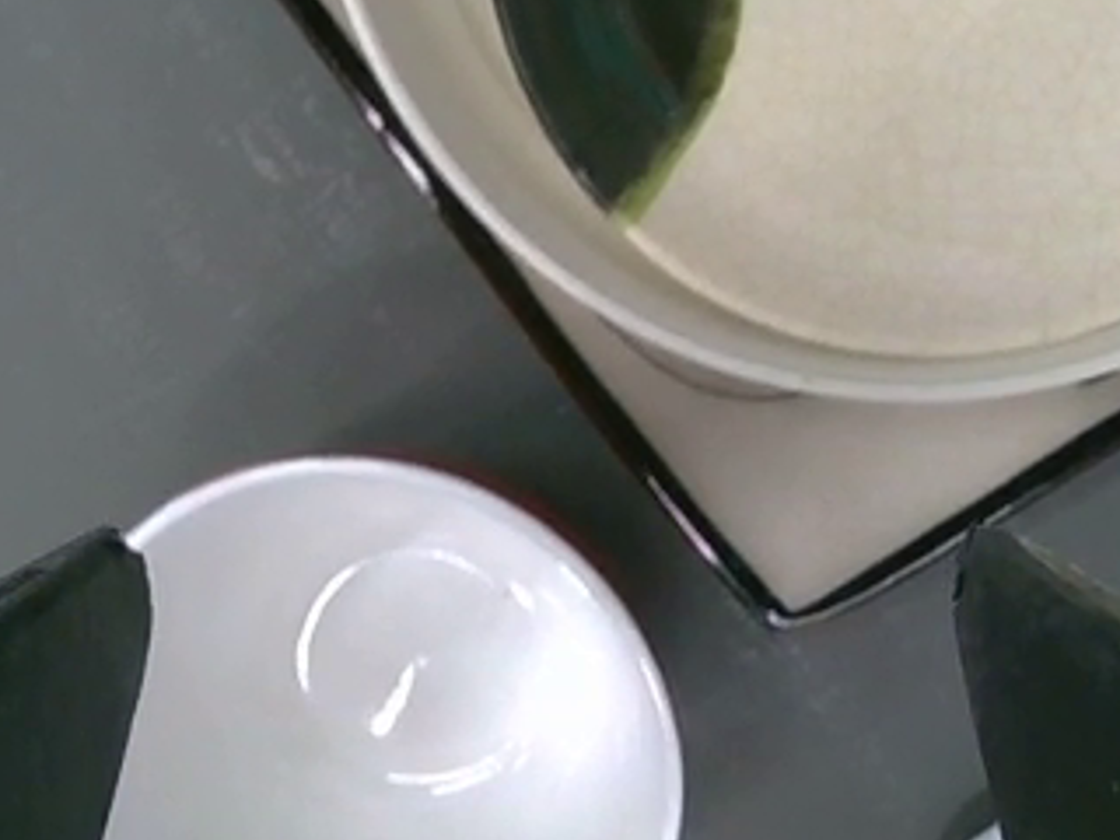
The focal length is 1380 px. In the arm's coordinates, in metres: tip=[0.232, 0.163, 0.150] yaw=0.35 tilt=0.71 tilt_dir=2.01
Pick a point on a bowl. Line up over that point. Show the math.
Bowl: at (393, 838)
Going straight down, the gripper lands at: (605, 373)
Offset right in the picture ≈ -0.044 m
Offset up in the picture ≈ -0.102 m
Picture right, in the arm's axes = (cos(yaw), sin(yaw)) = (cos(0.35), sin(0.35)) = (0.939, 0.343)
Picture up, in the arm's axes = (-sin(yaw), cos(yaw)) = (-0.343, 0.939)
Move = offset right × picture right + offset up × picture up = -0.044 × (0.939, 0.343) + (-0.102) × (-0.343, 0.939) = (-0.006, -0.111) m
Target = tip + move = (0.232, 0.163) + (-0.006, -0.111) = (0.226, 0.052) m
Distance to move = √((-0.006)² + (-0.111)²) = 0.111 m
Already lined up (within 0.02 m)? 0.111 ≥ 0.02, so no
